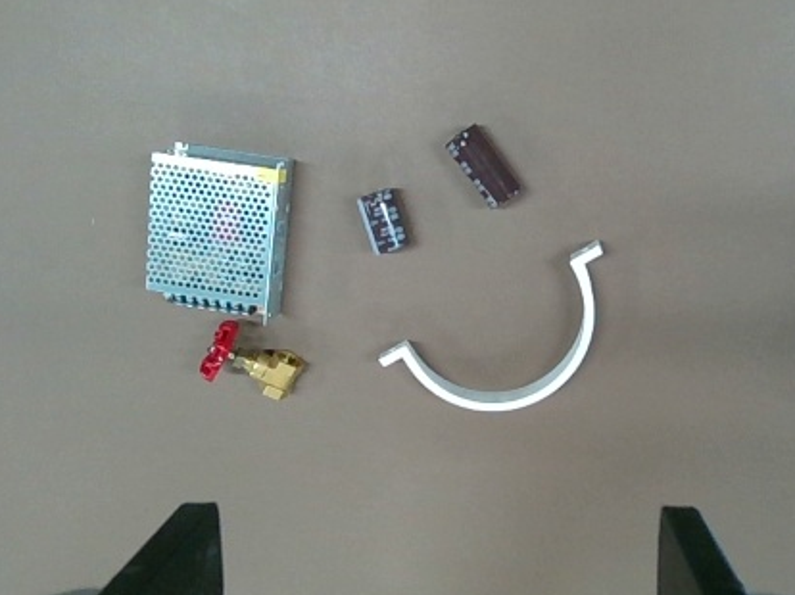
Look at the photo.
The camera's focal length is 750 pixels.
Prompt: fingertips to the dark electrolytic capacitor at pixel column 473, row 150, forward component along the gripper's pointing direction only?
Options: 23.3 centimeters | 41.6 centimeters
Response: 41.6 centimeters

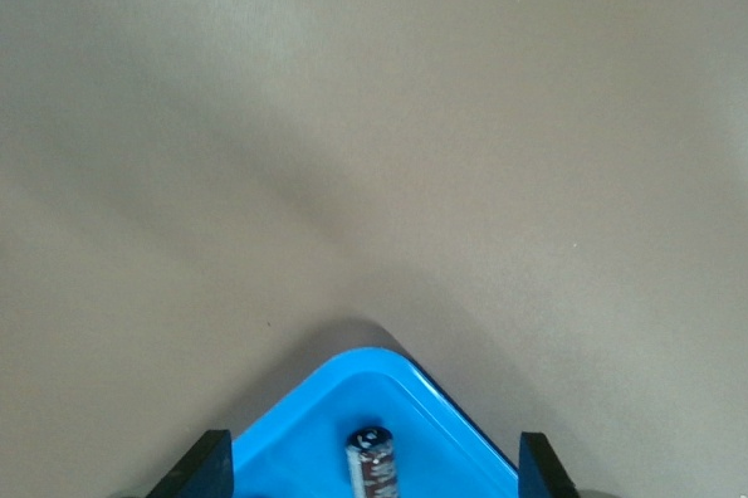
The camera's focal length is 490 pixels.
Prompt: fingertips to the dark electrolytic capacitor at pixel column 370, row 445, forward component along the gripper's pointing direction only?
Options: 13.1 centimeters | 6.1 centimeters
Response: 13.1 centimeters

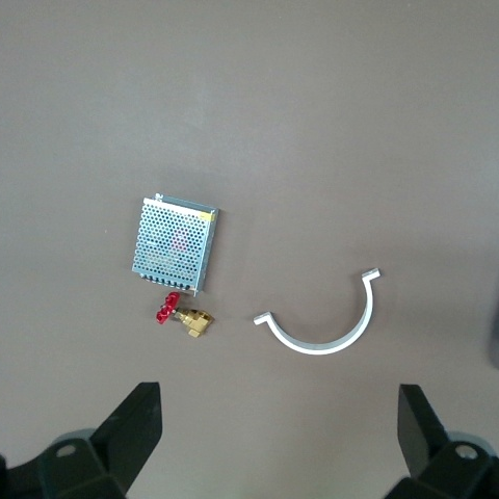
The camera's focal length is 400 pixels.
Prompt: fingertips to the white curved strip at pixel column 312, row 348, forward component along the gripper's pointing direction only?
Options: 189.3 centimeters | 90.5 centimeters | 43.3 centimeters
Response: 43.3 centimeters

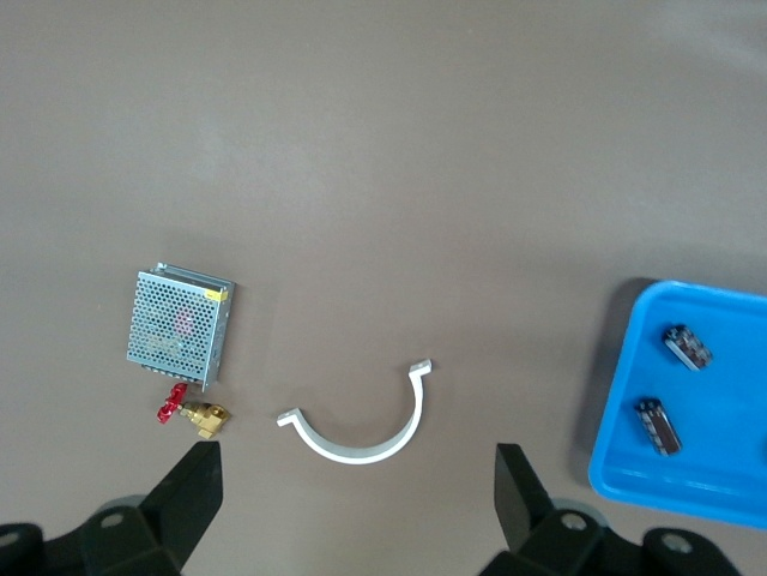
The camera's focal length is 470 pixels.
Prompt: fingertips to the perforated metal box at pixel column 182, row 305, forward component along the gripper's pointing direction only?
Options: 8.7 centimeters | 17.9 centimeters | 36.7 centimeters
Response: 36.7 centimeters

